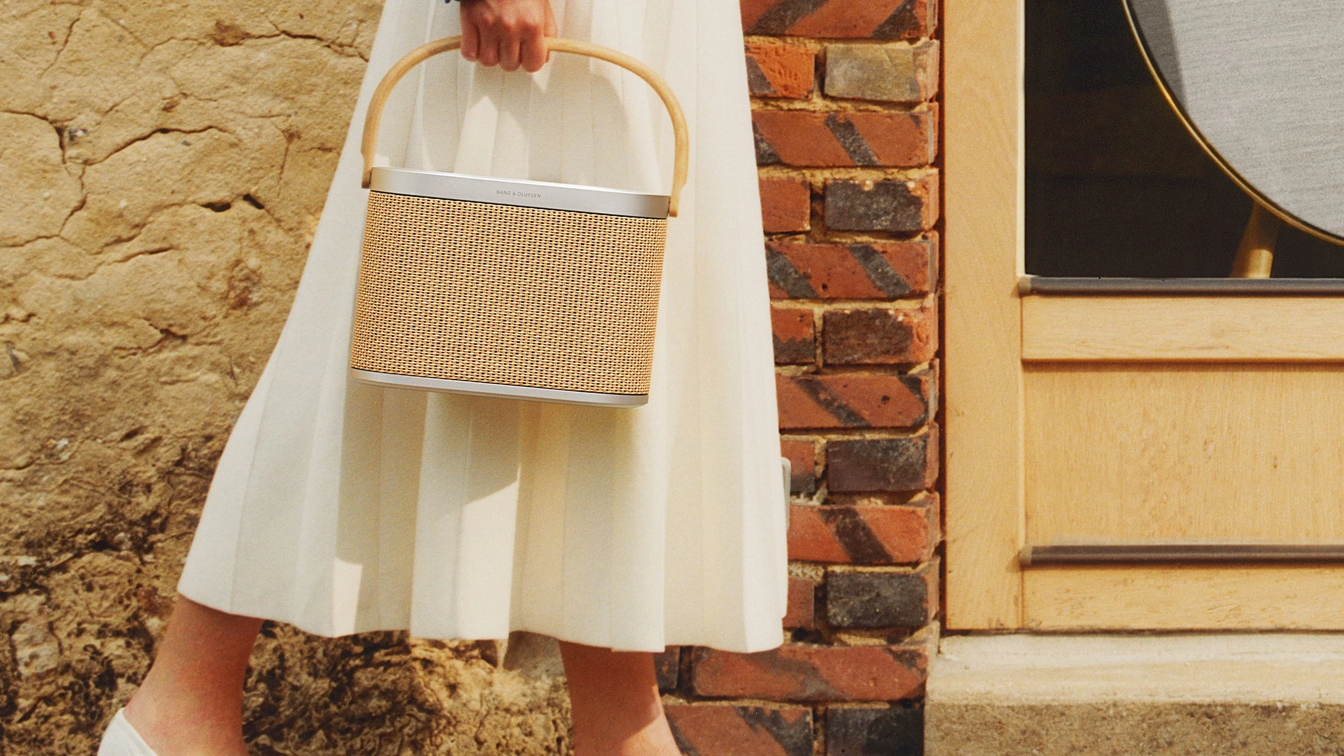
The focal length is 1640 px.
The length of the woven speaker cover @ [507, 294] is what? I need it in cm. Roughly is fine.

26 centimeters

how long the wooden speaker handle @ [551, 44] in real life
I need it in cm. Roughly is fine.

27 centimeters

